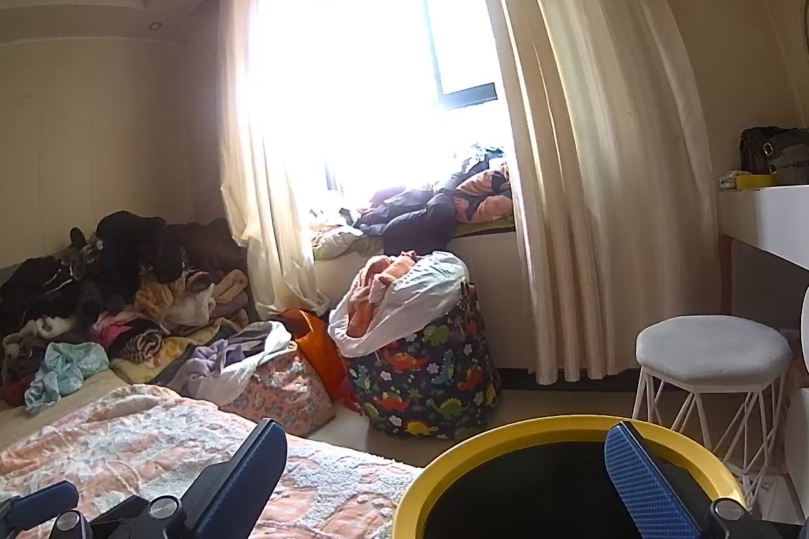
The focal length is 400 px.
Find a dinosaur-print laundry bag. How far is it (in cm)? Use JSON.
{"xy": [433, 382], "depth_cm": 123.8}
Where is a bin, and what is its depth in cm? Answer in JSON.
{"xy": [518, 507], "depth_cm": 36.5}
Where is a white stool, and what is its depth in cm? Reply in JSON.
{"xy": [701, 353], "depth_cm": 63.5}
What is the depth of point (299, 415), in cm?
146.2
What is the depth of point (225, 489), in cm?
7.7
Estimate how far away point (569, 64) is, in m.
1.047
